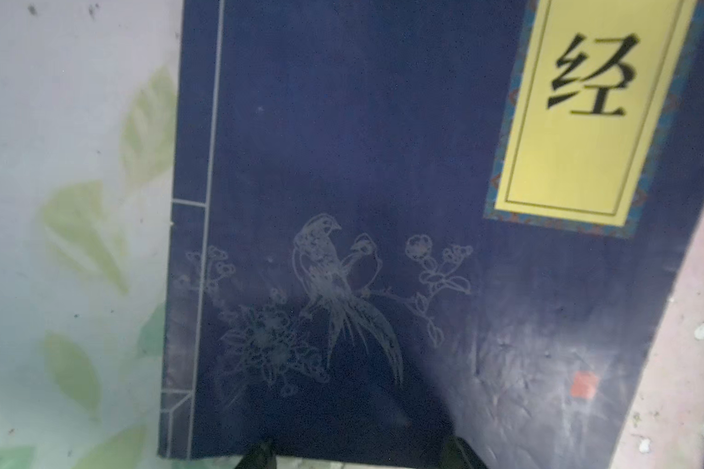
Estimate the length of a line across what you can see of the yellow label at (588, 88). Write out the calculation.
Real size ≈ 3.7 cm
Edge pixels: (522, 74), (662, 104)
Apparent size = √((662 − 522)² + (104 − 74)²) = 143 px
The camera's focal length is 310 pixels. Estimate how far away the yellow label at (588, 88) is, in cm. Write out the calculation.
Depth = focal length × real size ÷ apparent size = 310 × 3.7 ÷ 143 = 8.0 cm
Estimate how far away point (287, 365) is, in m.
0.10
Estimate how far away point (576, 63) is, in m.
0.08
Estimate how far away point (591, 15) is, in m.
0.08
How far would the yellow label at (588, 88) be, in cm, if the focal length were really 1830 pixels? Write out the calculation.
Depth = focal length × real size ÷ apparent size = 1830 × 3.7 ÷ 143 = 47.3 cm
